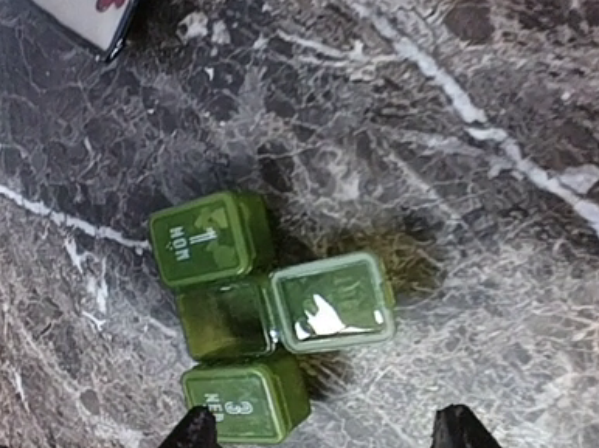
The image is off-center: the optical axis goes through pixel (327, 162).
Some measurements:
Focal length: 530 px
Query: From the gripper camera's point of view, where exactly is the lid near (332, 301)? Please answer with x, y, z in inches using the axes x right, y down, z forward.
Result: 0.1, 1.7, 6.2
